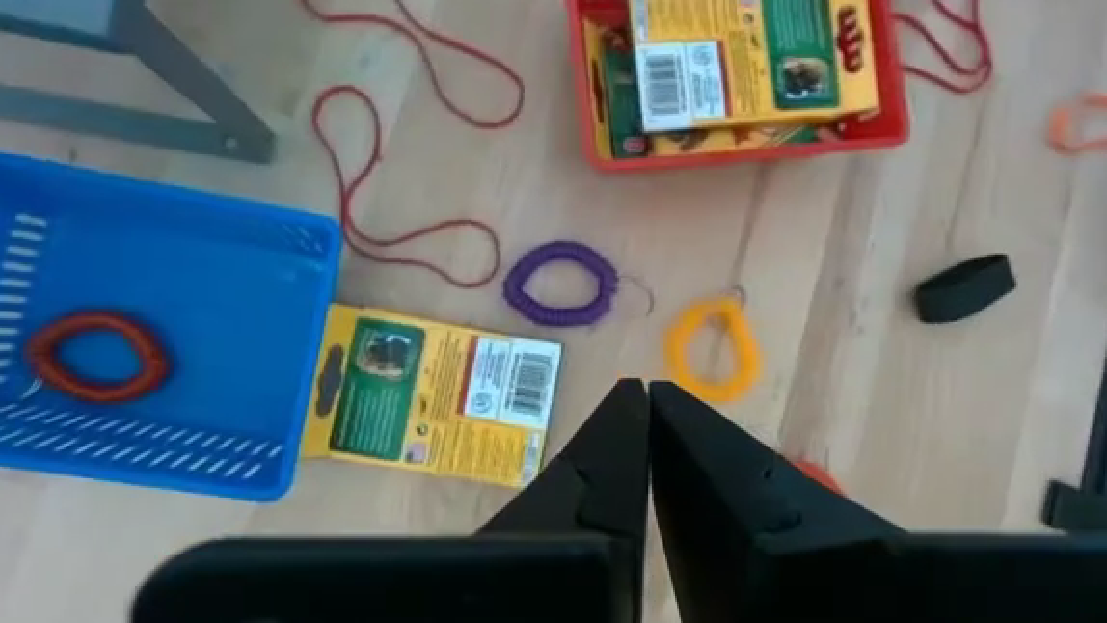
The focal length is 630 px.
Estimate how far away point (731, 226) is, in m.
0.331
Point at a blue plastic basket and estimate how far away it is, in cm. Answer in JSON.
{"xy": [126, 346], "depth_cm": 28.3}
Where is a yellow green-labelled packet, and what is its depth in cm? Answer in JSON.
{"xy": [429, 398], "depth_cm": 29.2}
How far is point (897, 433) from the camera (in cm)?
33.7
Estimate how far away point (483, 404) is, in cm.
29.5
